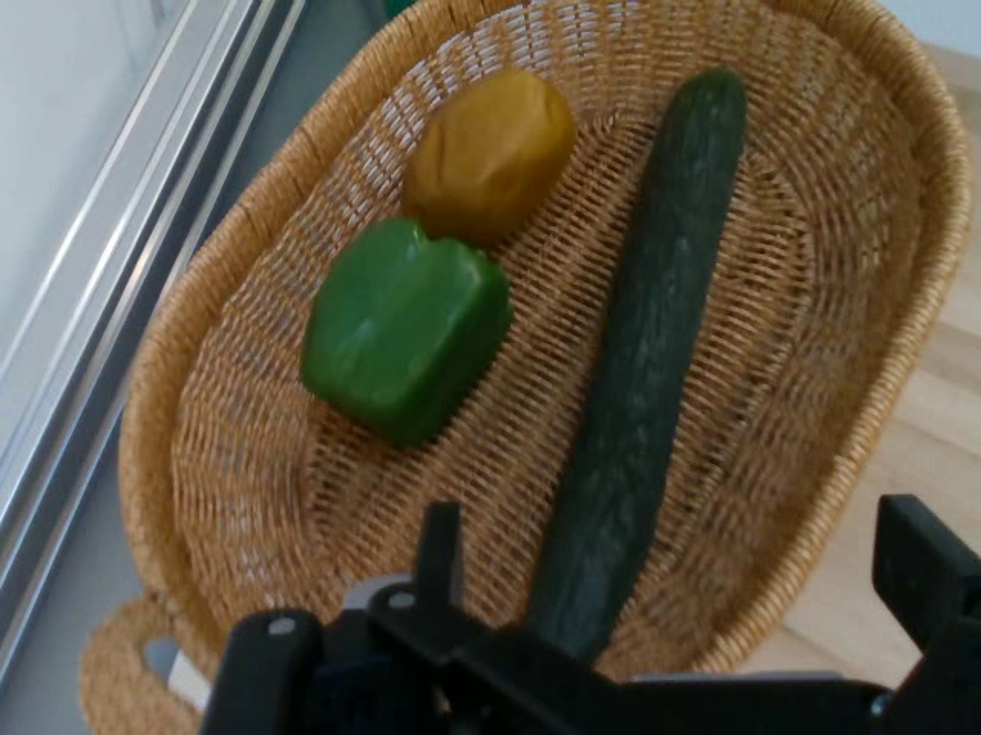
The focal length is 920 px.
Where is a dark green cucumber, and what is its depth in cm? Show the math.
Position in the image: (610, 490)
Edge pixels: (601, 350), (685, 373)
Apparent size = √((685 − 601)² + (373 − 350)²) = 87 px
Real size ≈ 3.1 cm
Distance = focal length × real size / apparent size = 920 × 3.1 / 87 = 32.8 cm
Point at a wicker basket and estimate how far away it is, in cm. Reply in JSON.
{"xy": [264, 501], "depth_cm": 38.7}
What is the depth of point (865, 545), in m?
0.339
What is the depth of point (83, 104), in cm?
48.6
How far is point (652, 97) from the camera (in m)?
0.445
